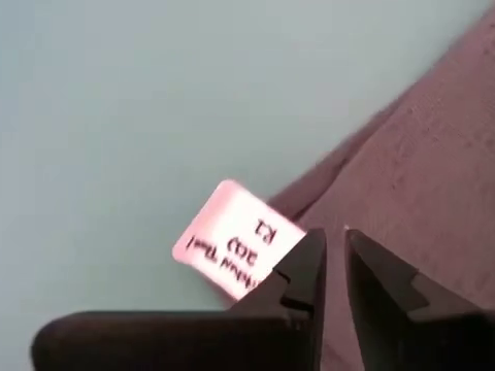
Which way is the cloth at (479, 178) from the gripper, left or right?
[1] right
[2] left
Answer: 1
